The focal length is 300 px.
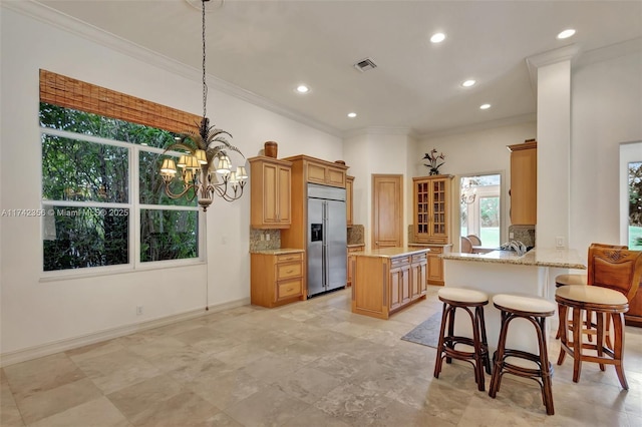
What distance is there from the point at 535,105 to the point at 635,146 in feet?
6.36

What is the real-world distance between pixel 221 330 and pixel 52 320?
168 centimetres

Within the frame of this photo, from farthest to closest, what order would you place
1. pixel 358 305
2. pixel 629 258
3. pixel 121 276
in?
pixel 358 305, pixel 121 276, pixel 629 258

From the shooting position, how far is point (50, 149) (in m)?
3.20

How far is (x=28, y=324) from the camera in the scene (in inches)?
116

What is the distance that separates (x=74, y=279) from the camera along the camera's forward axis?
326 centimetres

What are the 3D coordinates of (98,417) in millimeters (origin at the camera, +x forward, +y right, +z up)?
(2098, -1531, -1407)

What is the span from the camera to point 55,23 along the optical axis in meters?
3.13

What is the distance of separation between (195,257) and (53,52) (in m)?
2.80

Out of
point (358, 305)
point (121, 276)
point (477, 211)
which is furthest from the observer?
point (477, 211)

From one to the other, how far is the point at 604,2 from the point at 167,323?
5.94 metres

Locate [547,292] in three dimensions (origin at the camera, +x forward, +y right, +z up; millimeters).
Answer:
(3242, 2410, -839)

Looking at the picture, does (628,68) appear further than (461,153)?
No

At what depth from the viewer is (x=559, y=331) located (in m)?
3.03

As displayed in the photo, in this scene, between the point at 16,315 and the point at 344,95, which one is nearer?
the point at 16,315

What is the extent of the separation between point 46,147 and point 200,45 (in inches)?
78.5

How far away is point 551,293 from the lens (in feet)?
12.2

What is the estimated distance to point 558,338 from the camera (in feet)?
11.1

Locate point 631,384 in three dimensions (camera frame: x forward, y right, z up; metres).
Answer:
(2.47, 2.52, -1.39)

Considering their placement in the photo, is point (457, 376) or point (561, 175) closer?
point (457, 376)

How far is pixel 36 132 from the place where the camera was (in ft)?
9.97

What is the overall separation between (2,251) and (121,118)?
5.79 feet

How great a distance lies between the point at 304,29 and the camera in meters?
3.32
